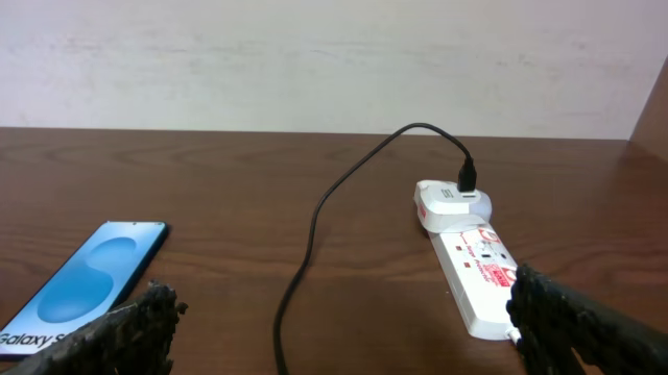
What's the distance from the claw tips to the phone, in millimetres?
Answer: I'd put it at 293 millimeters.
to reach the black plug do the jaws go right? (yes/no)
Answer: Yes
Would moving the gripper 100 millimeters in its pointing direction leave it still before the black plug? (yes/no)
Answer: Yes
